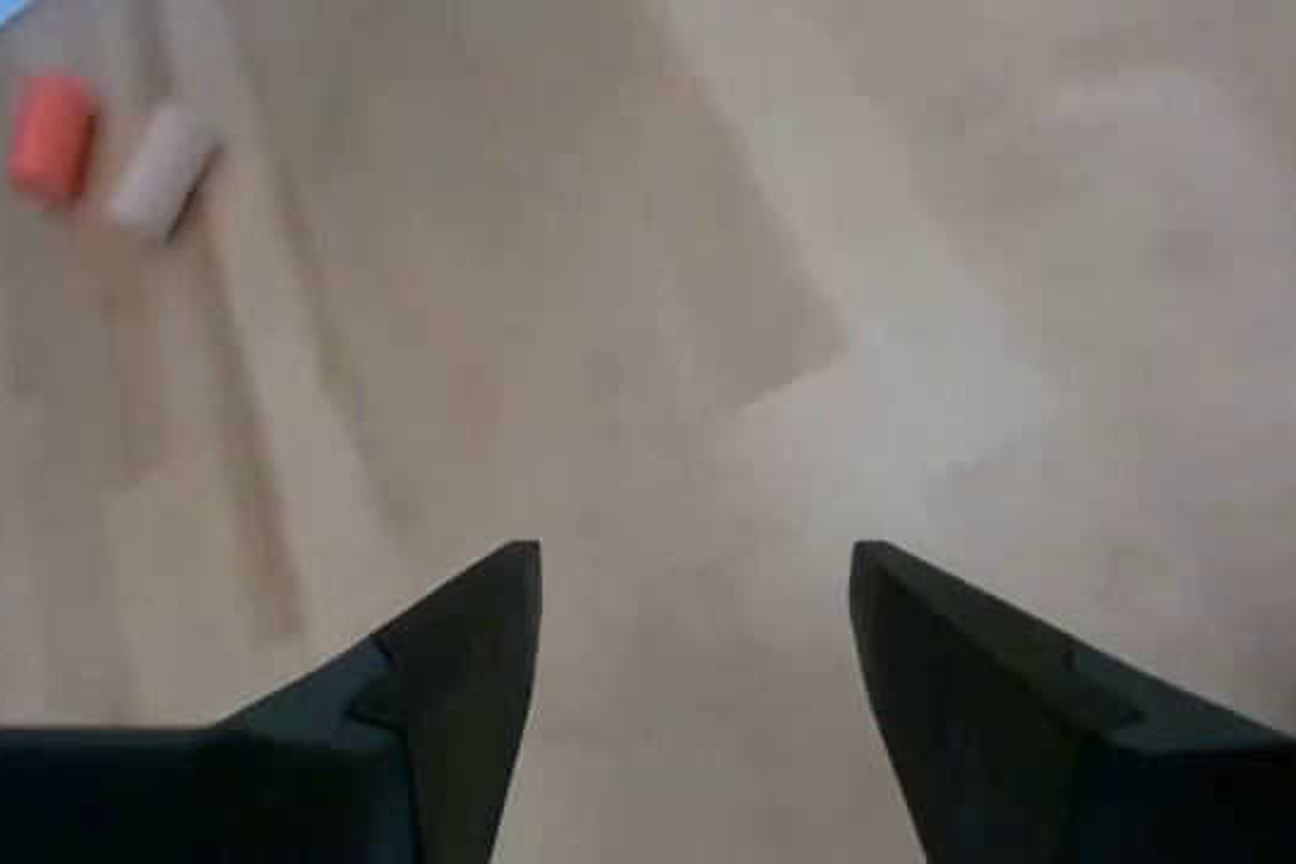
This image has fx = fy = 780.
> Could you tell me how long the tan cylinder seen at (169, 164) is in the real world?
0.061 metres
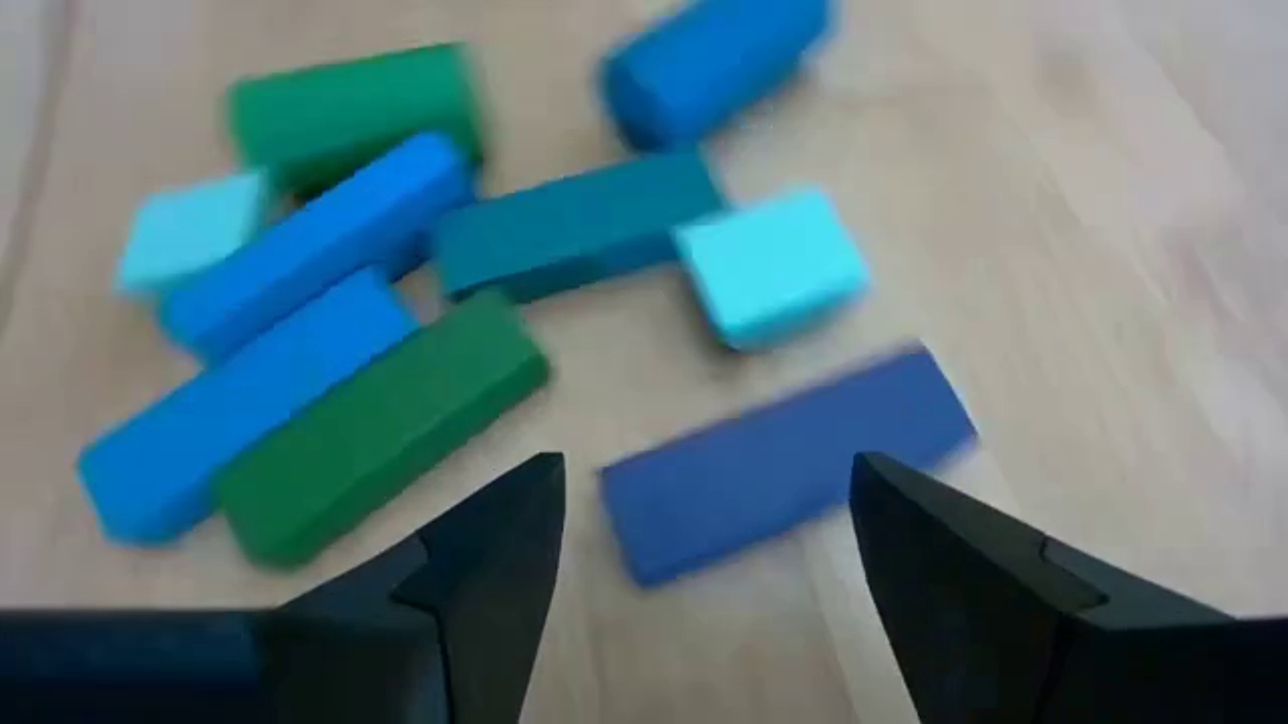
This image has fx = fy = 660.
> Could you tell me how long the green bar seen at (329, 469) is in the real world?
0.072 metres
